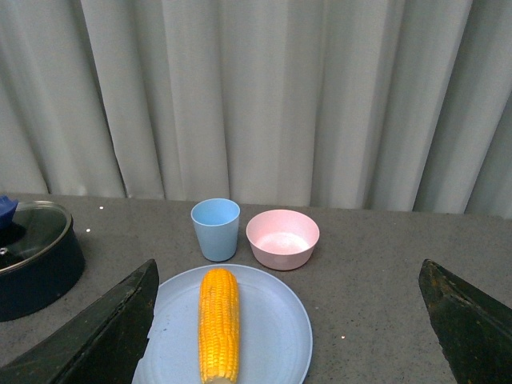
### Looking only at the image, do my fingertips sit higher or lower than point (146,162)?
lower

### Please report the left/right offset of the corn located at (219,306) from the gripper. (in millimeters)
left by 53

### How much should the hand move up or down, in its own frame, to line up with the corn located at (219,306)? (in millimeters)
down by 240

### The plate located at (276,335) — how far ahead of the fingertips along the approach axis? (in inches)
7.2

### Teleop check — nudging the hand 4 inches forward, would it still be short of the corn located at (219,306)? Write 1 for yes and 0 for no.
1

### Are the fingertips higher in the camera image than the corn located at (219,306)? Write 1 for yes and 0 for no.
1

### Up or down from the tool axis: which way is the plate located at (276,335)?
down

